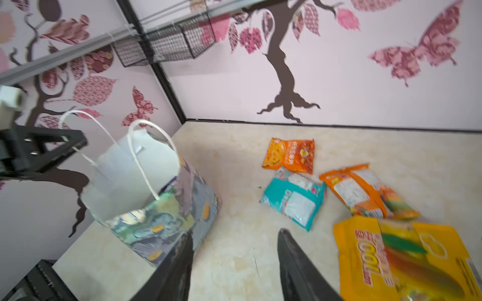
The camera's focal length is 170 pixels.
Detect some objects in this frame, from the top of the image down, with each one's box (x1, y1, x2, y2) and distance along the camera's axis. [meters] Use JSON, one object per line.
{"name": "black wire basket", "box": [113, 12, 215, 67], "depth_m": 0.679}
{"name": "paper gift bag", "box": [81, 120, 221, 266], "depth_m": 0.427}
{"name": "orange snack packet", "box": [262, 138, 315, 174], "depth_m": 0.530}
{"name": "orange snack packet", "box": [320, 164, 420, 219], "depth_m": 0.376}
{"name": "teal snack packet", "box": [260, 167, 326, 231], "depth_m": 0.424}
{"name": "yellow snack bag", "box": [334, 216, 482, 301], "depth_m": 0.279}

